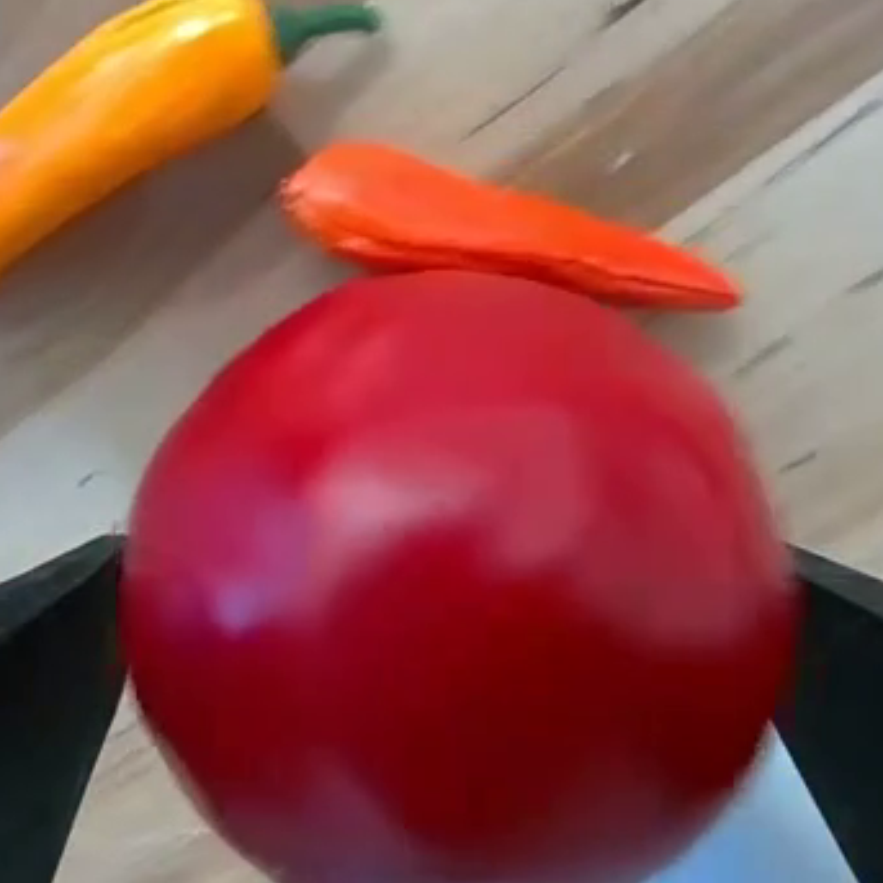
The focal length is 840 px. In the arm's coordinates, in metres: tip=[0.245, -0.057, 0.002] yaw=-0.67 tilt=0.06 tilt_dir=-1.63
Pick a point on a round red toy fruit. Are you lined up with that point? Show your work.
Round red toy fruit: at (462, 593)
Spot straight below the gripper: (445, 580)
Error right in the picture ≈ -0.002 m
Error up in the picture ≈ 0.017 m
Picture right, in the arm's axes = (cos(yaw), sin(yaw)) = (cos(-0.67), sin(-0.67)) = (0.784, -0.621)
Picture up, in the arm's axes = (-sin(yaw), cos(yaw)) = (0.621, 0.784)
Move = error right × picture right + error up × picture up = -0.002 × (0.784, -0.621) + 0.017 × (0.621, 0.784) = (0.009, 0.015) m
Target = tip + move = (0.245, -0.057) + (0.009, 0.015) = (0.254, -0.042) m
Distance to move = √(0.009² + 0.015²) = 0.017 m
Lined up (within 0.02 m)? 0.017 < 0.02, so yes
